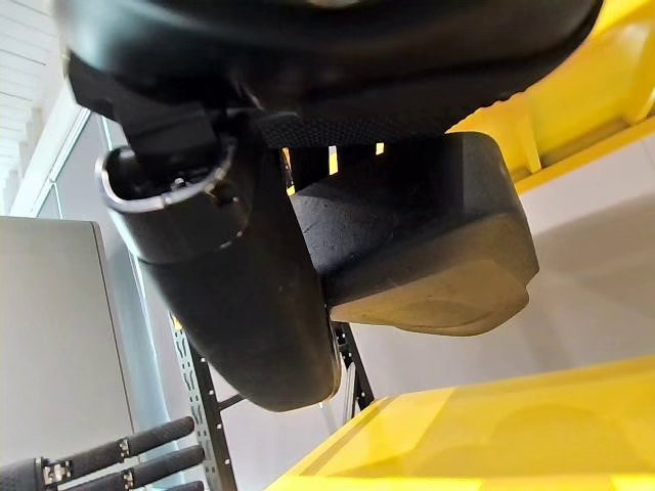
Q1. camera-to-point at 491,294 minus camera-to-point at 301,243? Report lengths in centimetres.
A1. 2.2 cm

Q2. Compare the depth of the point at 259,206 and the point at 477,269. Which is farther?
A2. the point at 477,269

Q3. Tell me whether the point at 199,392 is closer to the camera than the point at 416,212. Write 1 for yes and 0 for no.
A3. 0

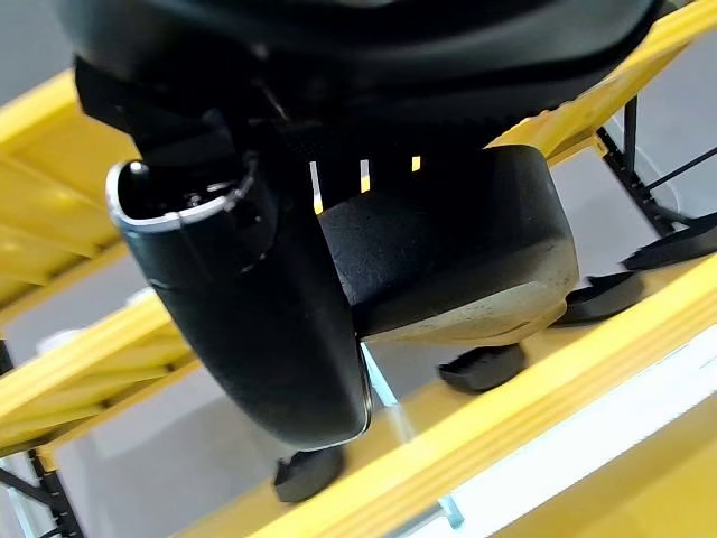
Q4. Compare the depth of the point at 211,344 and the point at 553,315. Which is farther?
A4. the point at 553,315

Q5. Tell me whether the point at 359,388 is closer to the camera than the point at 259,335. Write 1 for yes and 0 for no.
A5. 0

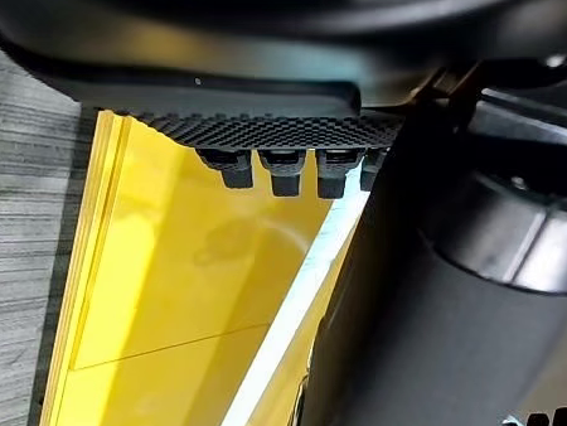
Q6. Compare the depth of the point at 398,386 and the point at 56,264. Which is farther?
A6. the point at 56,264

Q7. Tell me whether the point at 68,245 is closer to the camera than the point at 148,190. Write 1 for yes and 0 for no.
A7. 0

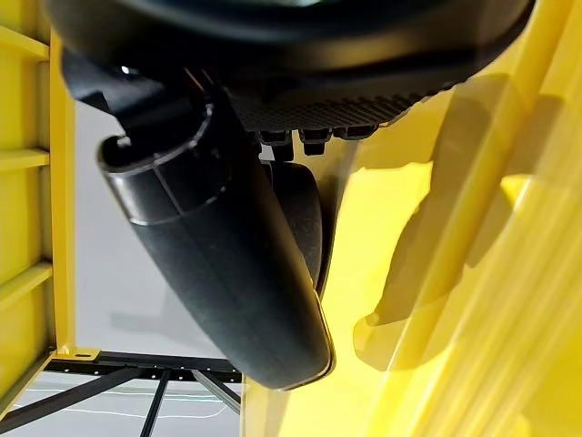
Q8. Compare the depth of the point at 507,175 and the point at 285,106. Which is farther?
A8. the point at 507,175

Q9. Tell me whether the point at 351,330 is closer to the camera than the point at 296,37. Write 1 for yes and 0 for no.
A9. 0

